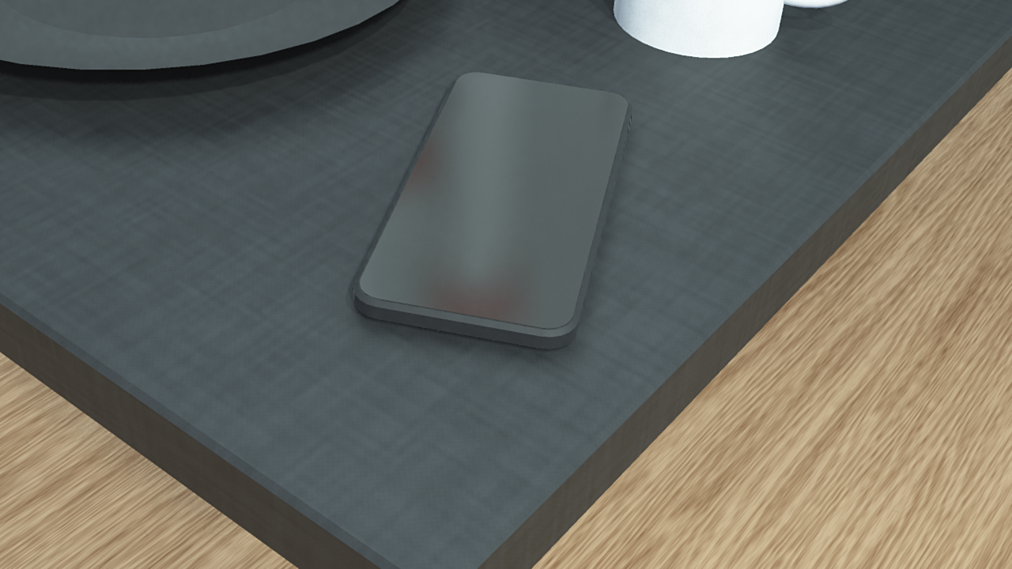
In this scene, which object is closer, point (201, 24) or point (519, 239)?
point (519, 239)

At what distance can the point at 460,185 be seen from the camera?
1.424ft

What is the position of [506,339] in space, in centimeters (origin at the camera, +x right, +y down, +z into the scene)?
(0.0, 1.7, 38.1)

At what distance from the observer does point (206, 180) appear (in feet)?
1.452

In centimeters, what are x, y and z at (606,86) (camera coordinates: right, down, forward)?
(4.1, -8.1, 50.8)

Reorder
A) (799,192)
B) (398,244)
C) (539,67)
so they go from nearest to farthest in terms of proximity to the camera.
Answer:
(398,244)
(799,192)
(539,67)

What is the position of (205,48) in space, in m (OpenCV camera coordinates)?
(-0.117, -0.092, 0.487)

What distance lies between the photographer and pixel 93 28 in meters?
0.515

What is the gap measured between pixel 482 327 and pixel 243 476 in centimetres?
8.5

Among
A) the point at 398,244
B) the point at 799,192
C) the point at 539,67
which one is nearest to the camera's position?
the point at 398,244

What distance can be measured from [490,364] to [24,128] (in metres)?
0.211

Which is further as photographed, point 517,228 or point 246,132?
point 246,132

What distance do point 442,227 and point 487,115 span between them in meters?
0.073

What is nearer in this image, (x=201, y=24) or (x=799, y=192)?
(x=799, y=192)

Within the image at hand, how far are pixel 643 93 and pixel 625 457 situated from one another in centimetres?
18.3

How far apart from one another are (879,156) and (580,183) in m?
0.124

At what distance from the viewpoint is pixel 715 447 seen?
4.214ft

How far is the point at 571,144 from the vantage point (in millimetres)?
458

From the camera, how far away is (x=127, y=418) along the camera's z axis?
0.371 meters

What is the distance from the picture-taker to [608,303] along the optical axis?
1.317 ft

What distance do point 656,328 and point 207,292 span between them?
5.62 inches

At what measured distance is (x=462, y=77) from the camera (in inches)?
19.35

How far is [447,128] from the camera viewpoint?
46.2 centimetres
